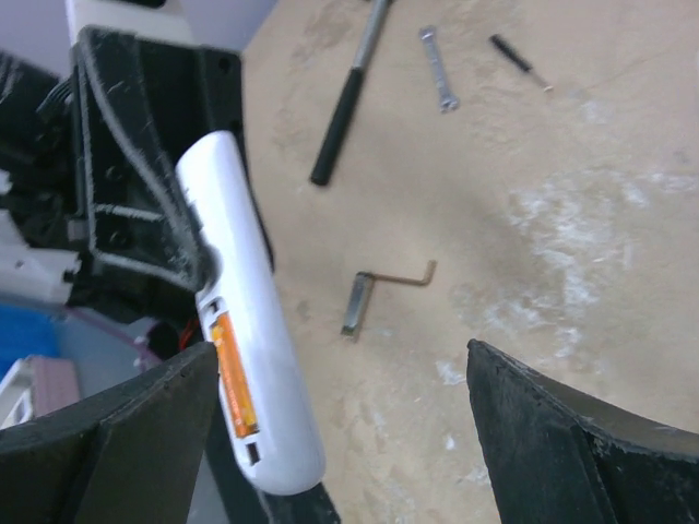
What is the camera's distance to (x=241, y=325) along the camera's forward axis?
0.169 metres

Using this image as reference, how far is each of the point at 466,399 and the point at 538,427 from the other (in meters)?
0.251

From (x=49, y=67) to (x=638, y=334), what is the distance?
692 millimetres

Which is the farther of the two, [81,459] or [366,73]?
[366,73]

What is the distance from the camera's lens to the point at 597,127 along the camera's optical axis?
32.9cm

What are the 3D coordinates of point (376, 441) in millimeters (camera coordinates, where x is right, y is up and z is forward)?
(20, -138, 362)

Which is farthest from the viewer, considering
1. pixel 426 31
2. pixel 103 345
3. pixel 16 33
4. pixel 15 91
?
pixel 103 345

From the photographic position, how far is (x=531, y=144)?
35.7 cm

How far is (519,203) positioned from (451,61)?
16.3 cm

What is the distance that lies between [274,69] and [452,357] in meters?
0.442

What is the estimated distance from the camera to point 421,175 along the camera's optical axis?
1.349 ft

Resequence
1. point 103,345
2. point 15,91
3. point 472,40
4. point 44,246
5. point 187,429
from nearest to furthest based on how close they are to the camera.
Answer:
point 187,429 → point 15,91 → point 44,246 → point 472,40 → point 103,345

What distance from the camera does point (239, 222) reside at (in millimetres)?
179

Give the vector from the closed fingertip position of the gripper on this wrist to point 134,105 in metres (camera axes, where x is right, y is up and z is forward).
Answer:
(-0.089, 0.095, 0.055)

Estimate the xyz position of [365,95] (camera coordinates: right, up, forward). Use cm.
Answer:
(1.6, 17.0, 48.6)

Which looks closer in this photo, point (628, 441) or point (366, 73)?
point (628, 441)

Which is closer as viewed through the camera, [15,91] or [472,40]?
[15,91]

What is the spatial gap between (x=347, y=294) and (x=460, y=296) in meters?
0.108

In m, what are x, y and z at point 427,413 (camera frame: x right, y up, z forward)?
(0.057, -0.110, 0.343)

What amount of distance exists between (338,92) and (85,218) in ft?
1.154

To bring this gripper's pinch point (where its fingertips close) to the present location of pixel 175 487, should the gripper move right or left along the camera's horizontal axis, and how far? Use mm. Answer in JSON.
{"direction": "left", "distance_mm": 37}

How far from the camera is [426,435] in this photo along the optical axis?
0.339 meters

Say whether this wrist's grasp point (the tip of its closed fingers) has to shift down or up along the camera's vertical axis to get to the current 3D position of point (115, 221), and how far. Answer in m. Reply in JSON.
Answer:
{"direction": "up", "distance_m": 0.047}

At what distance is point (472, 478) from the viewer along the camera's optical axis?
1.018ft

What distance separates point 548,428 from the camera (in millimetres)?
86

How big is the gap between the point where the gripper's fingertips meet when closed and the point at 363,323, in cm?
25.5

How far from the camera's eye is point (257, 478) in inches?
6.53
